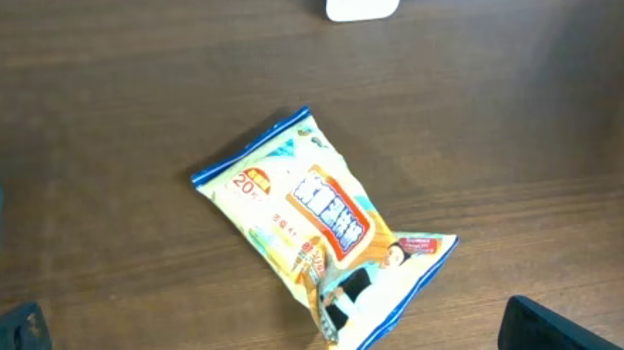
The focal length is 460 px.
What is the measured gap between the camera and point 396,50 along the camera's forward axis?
21.72 inches

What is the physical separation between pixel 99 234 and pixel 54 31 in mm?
271

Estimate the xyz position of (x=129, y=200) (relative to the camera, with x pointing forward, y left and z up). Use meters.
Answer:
(0.428, 0.174, -0.024)

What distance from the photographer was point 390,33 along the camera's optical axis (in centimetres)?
56.5

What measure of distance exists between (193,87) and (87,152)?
13.1 centimetres

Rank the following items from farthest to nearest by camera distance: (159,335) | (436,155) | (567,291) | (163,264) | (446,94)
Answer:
(446,94) → (436,155) → (567,291) → (163,264) → (159,335)

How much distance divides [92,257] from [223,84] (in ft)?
0.739

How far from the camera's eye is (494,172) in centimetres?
48.4

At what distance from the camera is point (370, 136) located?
1.606ft

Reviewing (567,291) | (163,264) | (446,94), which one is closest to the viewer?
(163,264)

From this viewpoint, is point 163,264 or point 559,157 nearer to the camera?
point 163,264

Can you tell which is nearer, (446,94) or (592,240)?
(592,240)

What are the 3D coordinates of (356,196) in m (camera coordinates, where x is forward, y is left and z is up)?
(0.397, -0.037, -0.018)

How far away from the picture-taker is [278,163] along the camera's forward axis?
41.1cm

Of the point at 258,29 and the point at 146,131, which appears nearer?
the point at 146,131

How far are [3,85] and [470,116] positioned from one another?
1.680 feet

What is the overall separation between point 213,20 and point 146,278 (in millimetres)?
318

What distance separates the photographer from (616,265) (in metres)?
0.449

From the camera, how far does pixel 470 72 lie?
1.793ft

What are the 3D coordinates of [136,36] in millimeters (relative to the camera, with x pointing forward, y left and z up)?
(525, 207, 164)

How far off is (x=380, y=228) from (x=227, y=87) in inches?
9.33

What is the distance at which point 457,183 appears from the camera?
0.474 m

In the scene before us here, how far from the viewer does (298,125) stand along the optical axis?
1.417 feet
